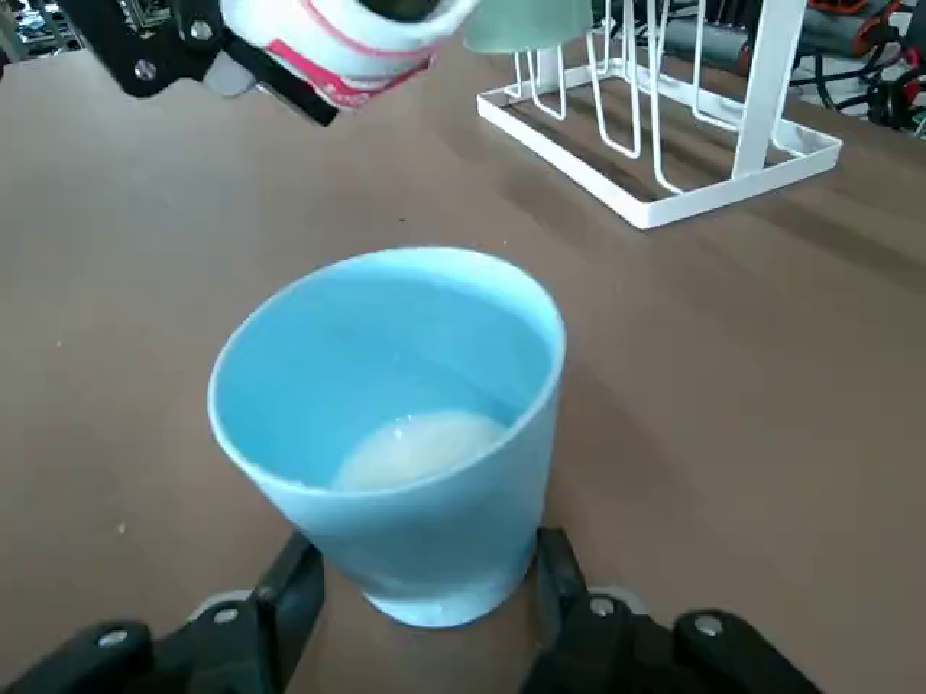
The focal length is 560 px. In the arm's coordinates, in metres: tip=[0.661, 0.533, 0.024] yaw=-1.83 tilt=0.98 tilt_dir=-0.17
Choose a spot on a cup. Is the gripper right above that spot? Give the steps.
Cup: at (389, 433)
Spot straight below the gripper: (444, 577)
Gap right in the image ≈ -0.013 m
Gap up in the image ≈ 0.032 m
Image right, in the arm's axes = (cos(yaw), sin(yaw)) = (cos(-1.83), sin(-1.83)) = (-0.256, -0.967)
Image up, in the arm's axes = (-sin(yaw), cos(yaw)) = (0.967, -0.256)
Move = gap right × image right + gap up × image up = -0.013 × (-0.256, -0.967) + 0.032 × (0.967, -0.256) = (0.034, 0.004) m
New position = tip + move = (0.661, 0.533) + (0.034, 0.004) = (0.695, 0.537) m
Distance to move = √(0.034² + 0.004²) = 0.034 m
Lined up (within 0.02 m)? 0.034 ≥ 0.02, so no
